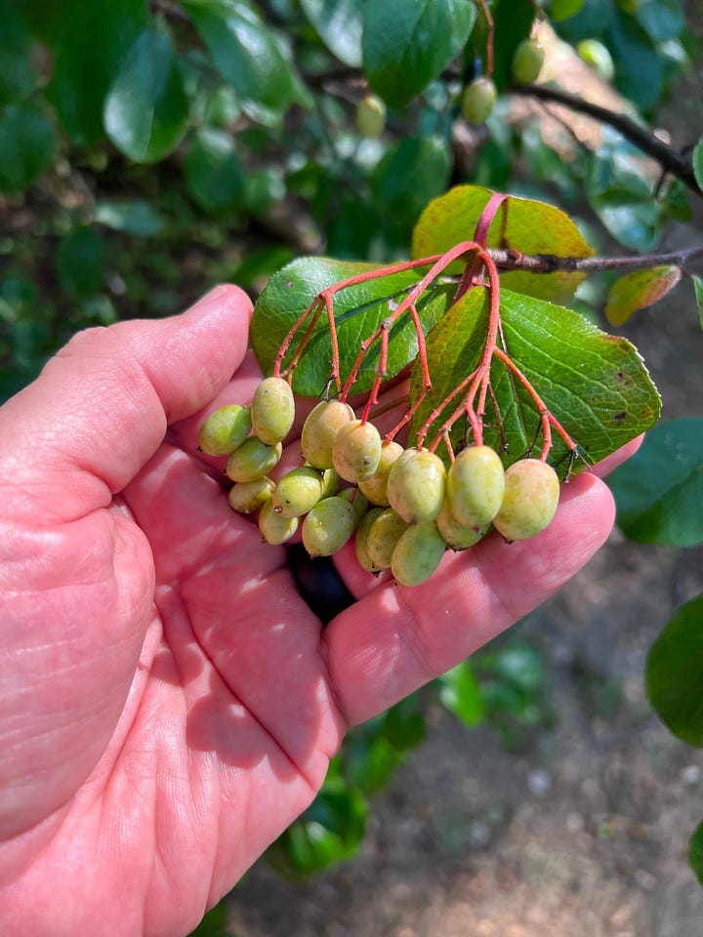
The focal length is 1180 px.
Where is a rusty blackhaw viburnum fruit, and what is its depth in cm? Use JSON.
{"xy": [371, 485], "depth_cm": 21.3}
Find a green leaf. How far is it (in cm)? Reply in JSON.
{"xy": [553, 369], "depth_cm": 21.8}
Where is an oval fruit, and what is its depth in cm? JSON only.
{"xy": [475, 486], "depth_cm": 19.2}
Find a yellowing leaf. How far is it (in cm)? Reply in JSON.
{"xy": [506, 234], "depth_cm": 24.8}
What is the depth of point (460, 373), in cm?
21.8
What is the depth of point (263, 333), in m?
0.235
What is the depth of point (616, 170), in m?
0.294
